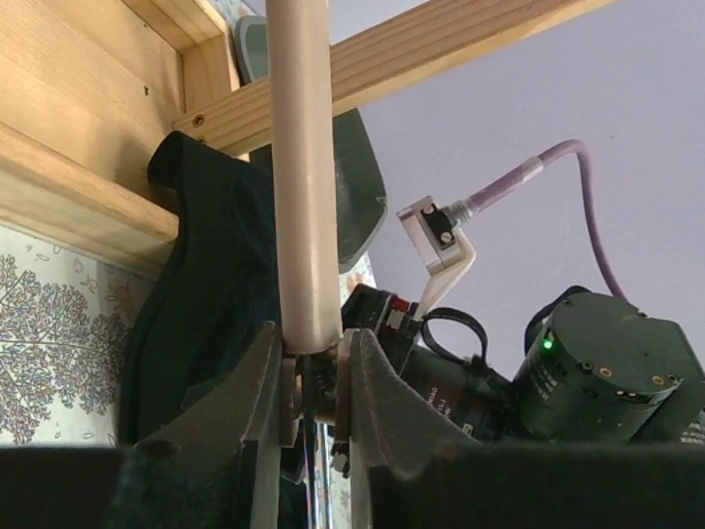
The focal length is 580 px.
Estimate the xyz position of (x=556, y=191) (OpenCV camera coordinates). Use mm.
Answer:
(299, -108, 856)

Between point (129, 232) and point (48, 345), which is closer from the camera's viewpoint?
point (48, 345)

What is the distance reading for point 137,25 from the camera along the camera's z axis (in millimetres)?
435

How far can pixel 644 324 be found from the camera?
25.6 centimetres

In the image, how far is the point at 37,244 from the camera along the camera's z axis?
294 millimetres

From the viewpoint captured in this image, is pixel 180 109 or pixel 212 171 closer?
pixel 212 171

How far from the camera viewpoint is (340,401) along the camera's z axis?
4.85 inches

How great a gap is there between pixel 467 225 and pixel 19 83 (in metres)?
0.694

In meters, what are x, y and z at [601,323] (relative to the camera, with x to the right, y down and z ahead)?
(0.107, 0.025, 0.252)

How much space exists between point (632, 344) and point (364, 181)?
59.9 centimetres

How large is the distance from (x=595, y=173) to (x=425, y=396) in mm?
662

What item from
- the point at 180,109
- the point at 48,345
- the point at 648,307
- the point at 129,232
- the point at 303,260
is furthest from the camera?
the point at 648,307

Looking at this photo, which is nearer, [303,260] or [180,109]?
[303,260]

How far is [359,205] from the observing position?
0.799 m

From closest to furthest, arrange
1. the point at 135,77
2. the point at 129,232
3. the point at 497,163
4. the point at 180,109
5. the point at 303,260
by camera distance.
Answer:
the point at 303,260 < the point at 129,232 < the point at 135,77 < the point at 180,109 < the point at 497,163

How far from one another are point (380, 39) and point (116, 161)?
19.4 cm

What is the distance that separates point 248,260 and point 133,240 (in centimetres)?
7.2

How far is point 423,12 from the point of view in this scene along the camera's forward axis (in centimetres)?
37.8

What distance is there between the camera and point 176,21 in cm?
45.4

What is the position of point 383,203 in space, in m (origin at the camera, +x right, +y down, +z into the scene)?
(0.042, -0.085, 0.800)

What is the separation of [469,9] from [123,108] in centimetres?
24.0

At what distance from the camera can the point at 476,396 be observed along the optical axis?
292 millimetres

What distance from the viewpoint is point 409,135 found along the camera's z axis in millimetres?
936
